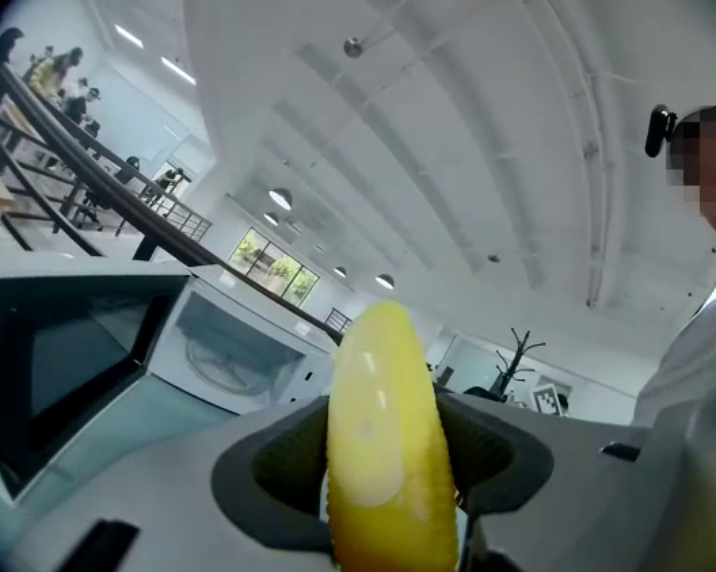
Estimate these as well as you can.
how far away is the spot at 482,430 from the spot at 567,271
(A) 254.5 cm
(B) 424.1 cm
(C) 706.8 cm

B

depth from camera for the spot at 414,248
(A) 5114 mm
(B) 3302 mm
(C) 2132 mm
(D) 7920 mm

A

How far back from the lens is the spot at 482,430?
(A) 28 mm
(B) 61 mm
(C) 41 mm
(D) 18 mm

B

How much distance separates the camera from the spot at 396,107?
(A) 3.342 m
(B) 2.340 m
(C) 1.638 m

B

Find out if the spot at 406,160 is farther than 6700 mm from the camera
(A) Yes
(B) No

B

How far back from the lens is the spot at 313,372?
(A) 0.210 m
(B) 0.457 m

B

